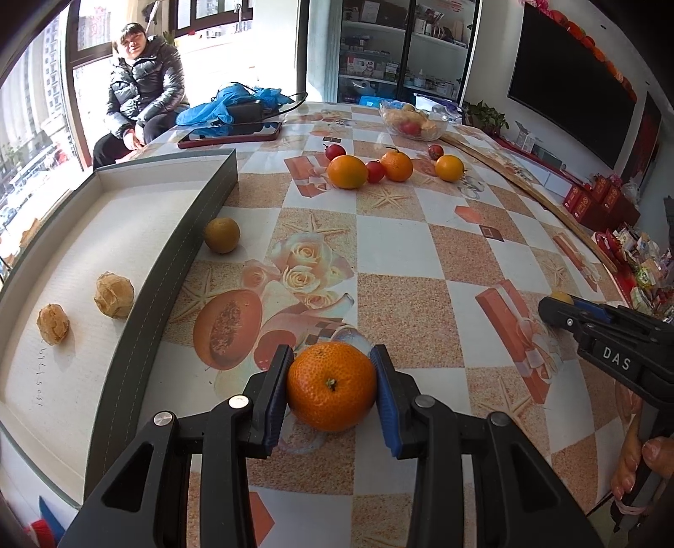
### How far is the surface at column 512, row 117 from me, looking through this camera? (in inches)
Approximately 57 inches.

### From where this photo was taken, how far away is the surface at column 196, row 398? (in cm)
Approximately 11 centimetres.

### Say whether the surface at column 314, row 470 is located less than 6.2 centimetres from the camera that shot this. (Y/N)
N.

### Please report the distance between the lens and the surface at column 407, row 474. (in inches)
Approximately 4 inches.

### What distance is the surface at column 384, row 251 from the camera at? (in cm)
Approximately 18 centimetres.

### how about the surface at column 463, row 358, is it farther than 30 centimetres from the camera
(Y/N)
N.

